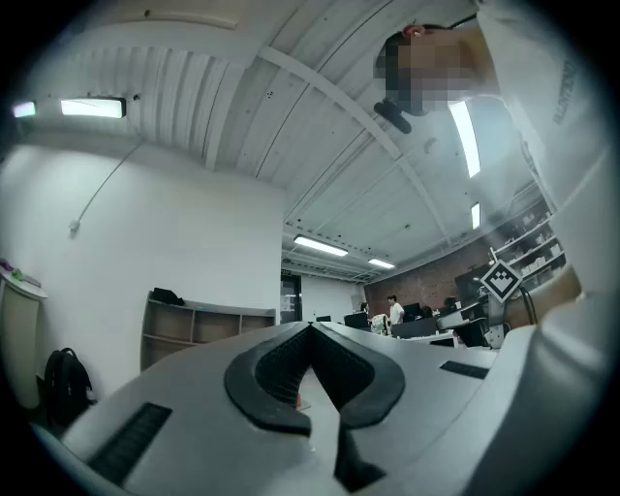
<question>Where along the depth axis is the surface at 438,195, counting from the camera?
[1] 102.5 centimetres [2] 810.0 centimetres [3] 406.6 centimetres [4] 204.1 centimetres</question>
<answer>4</answer>
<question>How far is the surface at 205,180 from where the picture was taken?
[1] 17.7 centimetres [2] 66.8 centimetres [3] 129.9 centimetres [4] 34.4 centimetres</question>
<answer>3</answer>
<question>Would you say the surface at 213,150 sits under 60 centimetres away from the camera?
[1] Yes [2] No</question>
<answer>2</answer>
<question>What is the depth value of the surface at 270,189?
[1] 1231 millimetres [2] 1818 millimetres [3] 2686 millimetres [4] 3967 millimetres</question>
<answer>2</answer>
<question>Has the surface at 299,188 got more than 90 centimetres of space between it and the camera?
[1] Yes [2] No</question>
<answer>1</answer>
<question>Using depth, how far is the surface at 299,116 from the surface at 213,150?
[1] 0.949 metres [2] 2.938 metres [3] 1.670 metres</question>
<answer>1</answer>
